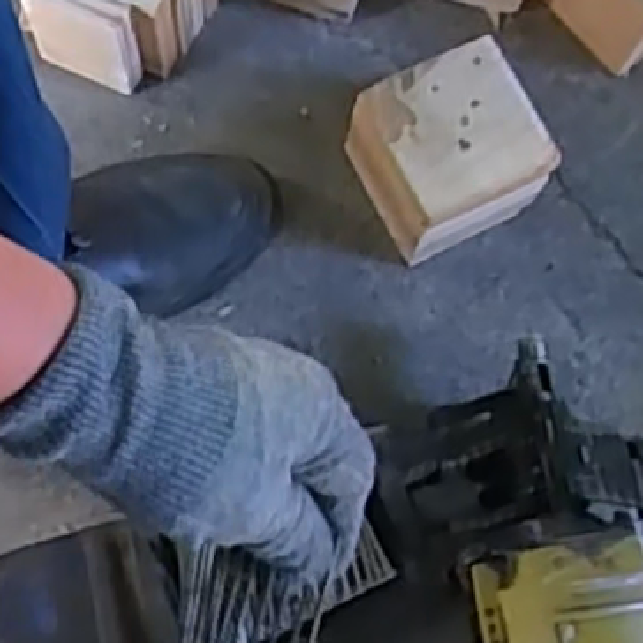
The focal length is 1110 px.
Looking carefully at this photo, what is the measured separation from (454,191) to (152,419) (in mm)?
336

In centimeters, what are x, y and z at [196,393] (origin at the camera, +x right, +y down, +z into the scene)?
(-4.1, 2.4, 36.8)

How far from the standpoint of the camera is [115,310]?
35.7cm

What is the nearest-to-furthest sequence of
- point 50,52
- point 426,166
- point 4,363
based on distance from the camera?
1. point 4,363
2. point 426,166
3. point 50,52

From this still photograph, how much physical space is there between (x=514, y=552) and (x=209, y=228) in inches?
10.04

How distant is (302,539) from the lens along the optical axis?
16.53 inches

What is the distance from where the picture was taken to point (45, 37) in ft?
2.300

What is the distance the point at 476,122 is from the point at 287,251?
5.70 inches

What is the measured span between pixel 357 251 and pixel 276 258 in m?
0.060

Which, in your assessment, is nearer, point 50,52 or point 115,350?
point 115,350

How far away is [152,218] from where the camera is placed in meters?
0.661

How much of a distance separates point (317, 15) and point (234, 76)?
0.076m

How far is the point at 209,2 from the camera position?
0.747 meters

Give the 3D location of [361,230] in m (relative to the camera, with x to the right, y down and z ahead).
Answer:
(0.026, -0.061, 0.735)

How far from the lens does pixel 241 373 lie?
38.2 cm

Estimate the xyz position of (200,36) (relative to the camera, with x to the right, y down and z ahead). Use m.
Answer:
(-0.084, -0.198, 0.756)

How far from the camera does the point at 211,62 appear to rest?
29.55 inches

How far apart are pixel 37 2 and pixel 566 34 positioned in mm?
366

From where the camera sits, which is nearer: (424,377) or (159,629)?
(159,629)

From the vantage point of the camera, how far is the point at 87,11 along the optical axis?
66.0cm

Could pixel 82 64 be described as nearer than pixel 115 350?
No

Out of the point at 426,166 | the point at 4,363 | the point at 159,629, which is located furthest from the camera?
the point at 426,166

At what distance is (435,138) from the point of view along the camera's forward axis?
65.2cm
